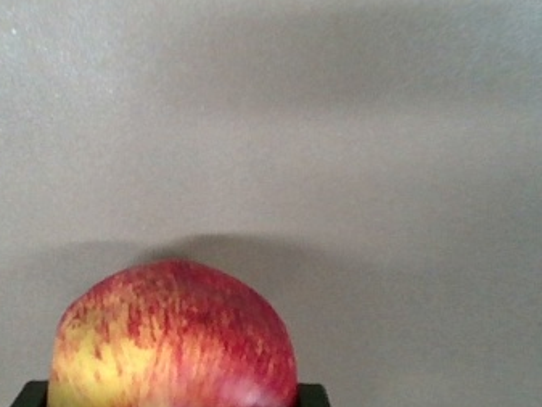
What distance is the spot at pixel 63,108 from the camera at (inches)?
about 7.5 inches
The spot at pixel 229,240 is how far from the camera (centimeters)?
about 20.5 centimeters
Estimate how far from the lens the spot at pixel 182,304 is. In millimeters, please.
about 146 millimeters
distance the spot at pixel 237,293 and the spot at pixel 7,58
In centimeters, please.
about 10.4 centimeters
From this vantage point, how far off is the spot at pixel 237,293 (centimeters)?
about 16.2 centimeters
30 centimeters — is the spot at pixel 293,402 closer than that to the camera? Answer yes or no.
yes
